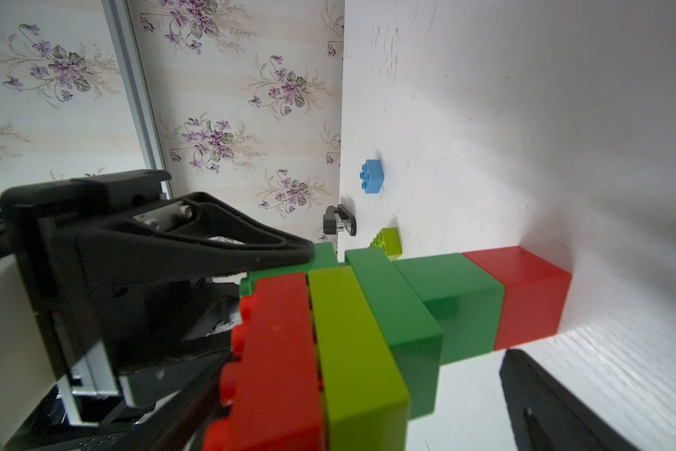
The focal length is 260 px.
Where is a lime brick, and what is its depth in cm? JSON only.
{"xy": [344, 324], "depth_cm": 8.6}
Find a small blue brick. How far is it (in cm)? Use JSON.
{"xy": [370, 175], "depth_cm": 34.0}
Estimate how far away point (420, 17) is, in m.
0.229
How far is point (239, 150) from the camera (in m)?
0.618
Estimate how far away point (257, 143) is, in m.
0.625
